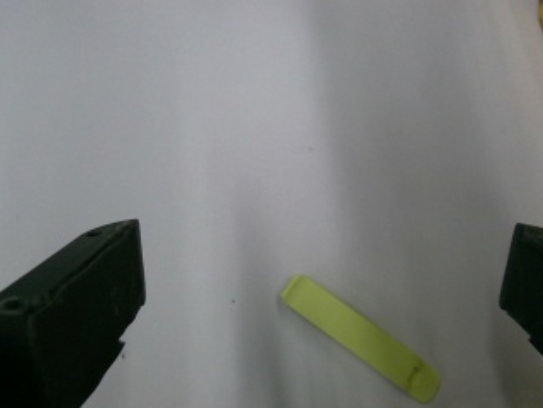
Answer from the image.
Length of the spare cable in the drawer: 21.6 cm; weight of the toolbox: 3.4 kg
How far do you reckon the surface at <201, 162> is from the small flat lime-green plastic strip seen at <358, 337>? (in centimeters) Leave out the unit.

9.7

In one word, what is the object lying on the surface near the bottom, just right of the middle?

Clip

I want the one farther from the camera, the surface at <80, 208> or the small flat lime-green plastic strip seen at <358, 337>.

surface at <80, 208>

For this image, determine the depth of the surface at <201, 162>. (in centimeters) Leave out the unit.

16.5

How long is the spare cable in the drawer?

The spare cable in the drawer is 21.6 cm long.

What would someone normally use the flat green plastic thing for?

Sealing bags closed

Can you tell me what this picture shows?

A lime-green plastic bag clip lies on a pale grey-white surface between two black gripper fingers, with a bit of something yellow at the top right edge.

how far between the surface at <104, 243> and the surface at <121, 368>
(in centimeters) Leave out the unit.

8.7

